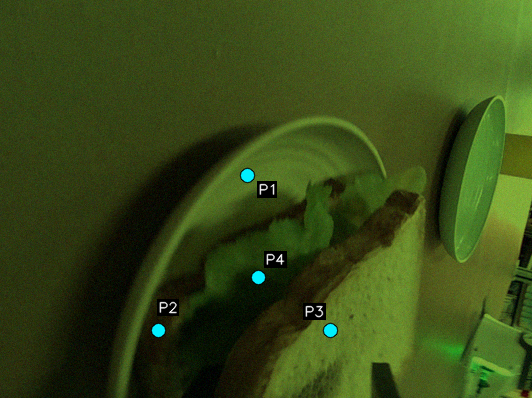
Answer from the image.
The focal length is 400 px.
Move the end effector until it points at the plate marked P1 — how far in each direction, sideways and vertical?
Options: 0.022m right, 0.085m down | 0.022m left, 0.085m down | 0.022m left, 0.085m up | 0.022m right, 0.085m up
0.022m left, 0.085m up

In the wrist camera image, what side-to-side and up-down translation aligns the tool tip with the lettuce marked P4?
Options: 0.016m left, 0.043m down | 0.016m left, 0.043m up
0.016m left, 0.043m up

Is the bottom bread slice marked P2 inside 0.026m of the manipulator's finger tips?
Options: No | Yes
No

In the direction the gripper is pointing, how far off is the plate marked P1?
0.015m

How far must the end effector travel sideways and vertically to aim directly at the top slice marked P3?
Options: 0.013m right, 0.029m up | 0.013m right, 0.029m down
0.013m right, 0.029m up

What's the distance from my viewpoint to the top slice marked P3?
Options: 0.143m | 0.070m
0.143m

